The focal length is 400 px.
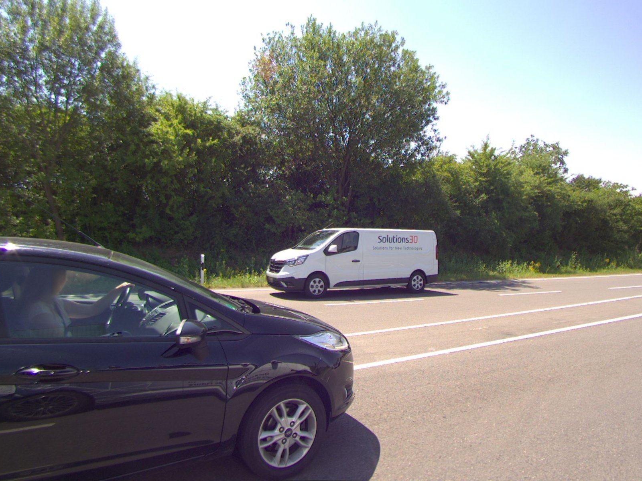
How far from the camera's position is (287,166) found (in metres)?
21.8

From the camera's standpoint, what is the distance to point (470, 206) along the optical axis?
25.0 metres

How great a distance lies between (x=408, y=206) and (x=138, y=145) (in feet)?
45.7

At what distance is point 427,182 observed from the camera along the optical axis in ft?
71.3

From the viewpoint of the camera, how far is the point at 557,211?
2798 cm

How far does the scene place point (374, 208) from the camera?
22611 mm

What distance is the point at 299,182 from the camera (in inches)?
897

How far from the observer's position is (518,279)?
54.6 ft

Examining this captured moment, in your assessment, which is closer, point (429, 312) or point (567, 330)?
point (567, 330)

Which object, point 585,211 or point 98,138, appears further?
point 585,211

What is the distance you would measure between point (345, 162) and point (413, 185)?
387cm

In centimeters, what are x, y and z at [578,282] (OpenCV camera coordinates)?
(1032, 161, 1583)

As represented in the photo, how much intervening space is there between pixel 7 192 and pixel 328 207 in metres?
13.5

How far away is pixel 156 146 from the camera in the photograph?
15.5 meters

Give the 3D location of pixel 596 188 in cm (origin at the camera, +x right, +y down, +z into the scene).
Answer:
(2361, -424, 3390)

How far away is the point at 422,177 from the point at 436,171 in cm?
288

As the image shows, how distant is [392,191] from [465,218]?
6096mm

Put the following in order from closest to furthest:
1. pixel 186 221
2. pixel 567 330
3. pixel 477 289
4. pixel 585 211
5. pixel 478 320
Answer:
pixel 567 330 → pixel 478 320 → pixel 477 289 → pixel 186 221 → pixel 585 211

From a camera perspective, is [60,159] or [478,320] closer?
[478,320]

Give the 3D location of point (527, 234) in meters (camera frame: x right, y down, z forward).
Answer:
(15.14, -0.40, 28.93)

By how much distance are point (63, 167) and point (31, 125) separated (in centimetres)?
176

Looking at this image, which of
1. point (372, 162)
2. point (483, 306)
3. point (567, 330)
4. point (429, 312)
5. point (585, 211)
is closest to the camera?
point (567, 330)

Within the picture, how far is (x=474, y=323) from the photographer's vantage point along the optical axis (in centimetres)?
737
